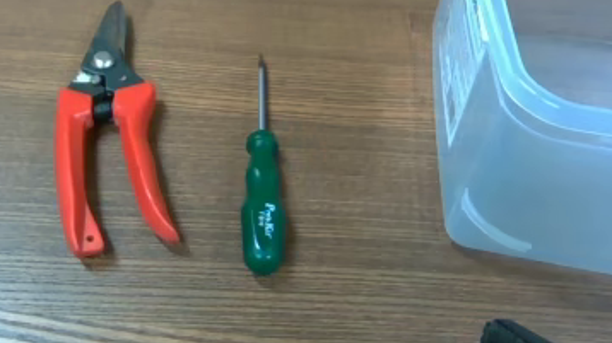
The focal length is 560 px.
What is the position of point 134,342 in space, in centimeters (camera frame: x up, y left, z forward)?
(-6.7, 6.7, 21.2)

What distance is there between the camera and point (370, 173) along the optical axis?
278 millimetres

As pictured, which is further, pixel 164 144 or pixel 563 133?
pixel 164 144

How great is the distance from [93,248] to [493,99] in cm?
16.1

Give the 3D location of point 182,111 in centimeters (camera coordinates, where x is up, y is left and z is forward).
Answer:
(3.2, 6.6, 28.9)

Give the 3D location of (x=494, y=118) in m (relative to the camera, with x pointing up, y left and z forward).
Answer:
(0.018, -0.061, 0.193)

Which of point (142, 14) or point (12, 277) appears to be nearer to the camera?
point (12, 277)

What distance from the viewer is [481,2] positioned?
20.9 centimetres

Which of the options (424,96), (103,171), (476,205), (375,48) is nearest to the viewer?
(476,205)

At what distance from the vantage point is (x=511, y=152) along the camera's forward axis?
19.7 centimetres

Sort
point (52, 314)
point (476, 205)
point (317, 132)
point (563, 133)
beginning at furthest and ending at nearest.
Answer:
point (317, 132)
point (476, 205)
point (52, 314)
point (563, 133)

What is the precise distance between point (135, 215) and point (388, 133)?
5.32 inches

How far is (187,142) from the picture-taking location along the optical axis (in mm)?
276

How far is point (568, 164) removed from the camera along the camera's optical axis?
19.2 centimetres

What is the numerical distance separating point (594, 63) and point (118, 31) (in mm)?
276

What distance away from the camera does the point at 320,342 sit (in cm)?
22.3

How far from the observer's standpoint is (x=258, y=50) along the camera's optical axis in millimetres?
326

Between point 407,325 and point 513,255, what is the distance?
59mm

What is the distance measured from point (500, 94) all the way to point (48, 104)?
22.0 cm

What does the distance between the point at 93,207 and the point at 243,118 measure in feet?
0.297

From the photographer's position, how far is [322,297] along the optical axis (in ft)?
0.771

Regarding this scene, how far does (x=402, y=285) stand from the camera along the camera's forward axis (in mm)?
244

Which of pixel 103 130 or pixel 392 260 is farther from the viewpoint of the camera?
pixel 103 130
